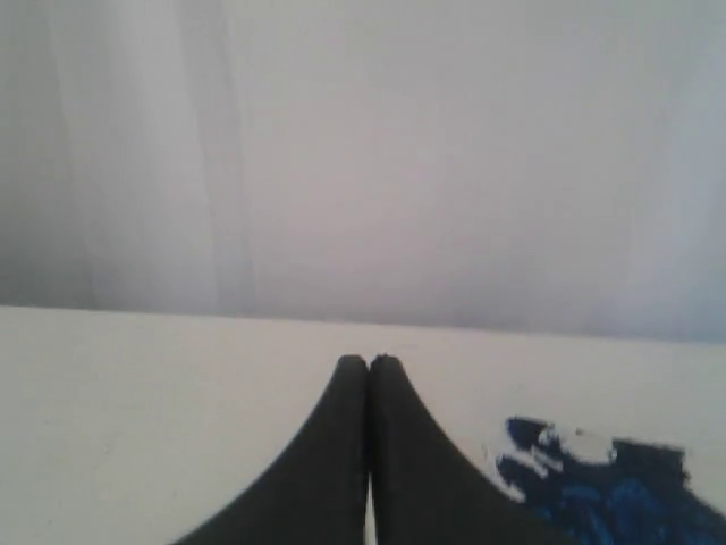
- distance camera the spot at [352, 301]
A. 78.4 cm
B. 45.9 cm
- A.
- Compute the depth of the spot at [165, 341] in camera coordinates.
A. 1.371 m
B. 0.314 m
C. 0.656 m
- C.
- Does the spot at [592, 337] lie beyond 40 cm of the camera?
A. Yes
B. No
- A.
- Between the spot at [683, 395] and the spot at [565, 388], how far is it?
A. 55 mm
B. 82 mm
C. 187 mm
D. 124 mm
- D.
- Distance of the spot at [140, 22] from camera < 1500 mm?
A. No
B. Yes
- B.
